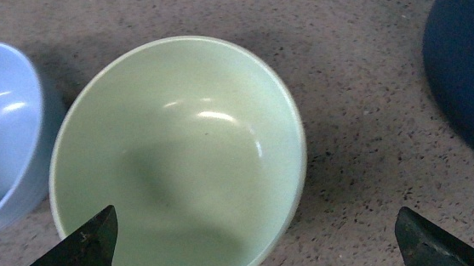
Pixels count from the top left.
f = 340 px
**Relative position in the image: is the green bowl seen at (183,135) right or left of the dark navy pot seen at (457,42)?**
Left

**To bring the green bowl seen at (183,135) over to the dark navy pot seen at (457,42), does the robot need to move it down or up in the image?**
Up

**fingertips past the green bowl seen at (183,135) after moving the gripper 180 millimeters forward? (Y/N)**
Y

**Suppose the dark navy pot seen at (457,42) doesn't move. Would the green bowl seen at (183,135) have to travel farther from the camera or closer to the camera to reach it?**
Closer

